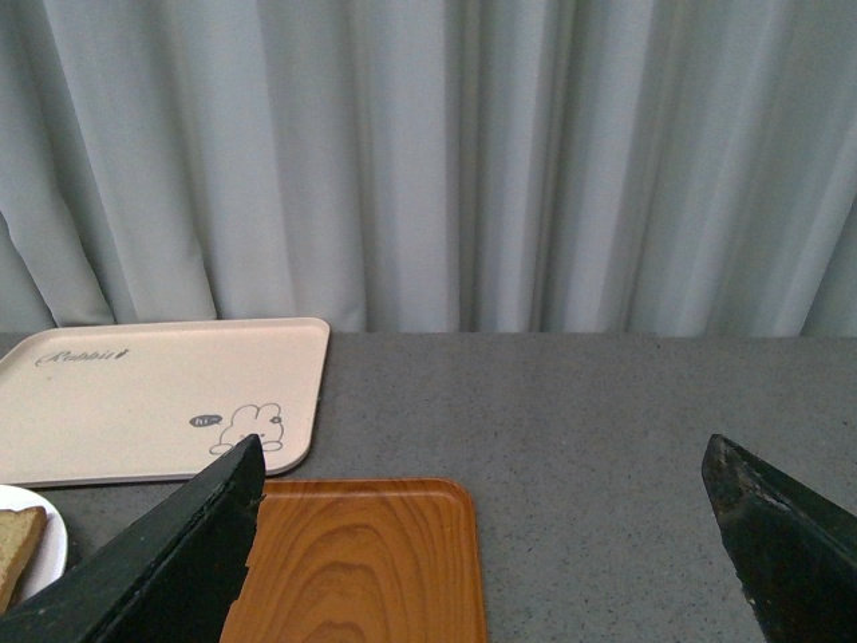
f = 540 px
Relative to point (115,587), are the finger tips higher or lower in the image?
higher

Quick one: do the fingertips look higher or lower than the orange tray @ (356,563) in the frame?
higher

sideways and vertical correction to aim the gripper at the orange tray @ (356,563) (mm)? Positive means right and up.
-62, -279

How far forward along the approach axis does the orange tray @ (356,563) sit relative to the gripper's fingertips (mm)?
178

